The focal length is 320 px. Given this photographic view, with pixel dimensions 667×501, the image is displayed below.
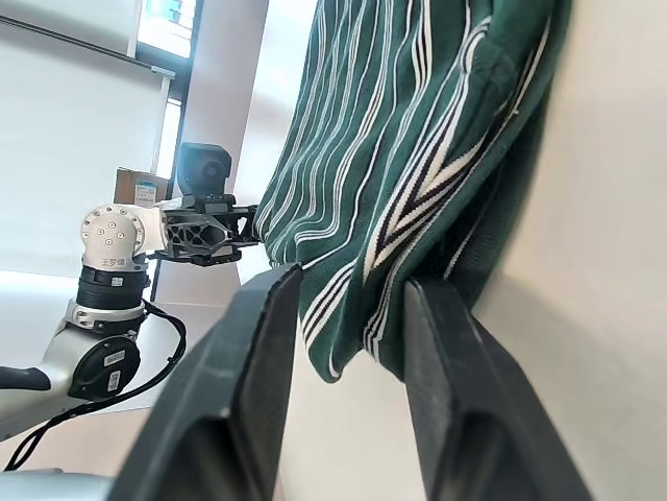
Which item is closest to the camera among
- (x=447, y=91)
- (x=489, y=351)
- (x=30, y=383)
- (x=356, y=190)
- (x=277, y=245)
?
(x=489, y=351)

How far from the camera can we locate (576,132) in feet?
0.241

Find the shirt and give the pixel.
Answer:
(418,136)

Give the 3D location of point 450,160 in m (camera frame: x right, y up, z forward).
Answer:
(0.028, 0.026, 0.079)

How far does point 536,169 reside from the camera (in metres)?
0.078

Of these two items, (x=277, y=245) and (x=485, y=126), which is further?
(x=277, y=245)

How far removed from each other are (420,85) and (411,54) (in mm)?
18

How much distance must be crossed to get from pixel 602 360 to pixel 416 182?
0.058 metres

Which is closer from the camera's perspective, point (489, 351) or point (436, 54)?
point (489, 351)

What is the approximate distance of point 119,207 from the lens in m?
0.315

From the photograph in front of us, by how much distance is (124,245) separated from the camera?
31.3 cm

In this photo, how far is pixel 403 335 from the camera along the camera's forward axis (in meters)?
0.088

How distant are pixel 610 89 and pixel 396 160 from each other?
0.194ft

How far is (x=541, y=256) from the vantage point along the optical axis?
0.256 ft

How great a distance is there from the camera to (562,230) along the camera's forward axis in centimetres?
7.5

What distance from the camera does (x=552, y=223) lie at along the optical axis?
0.251 feet

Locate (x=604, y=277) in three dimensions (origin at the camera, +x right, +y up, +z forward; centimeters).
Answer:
(5.8, -0.2, 6.9)

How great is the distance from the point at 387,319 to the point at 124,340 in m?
0.341
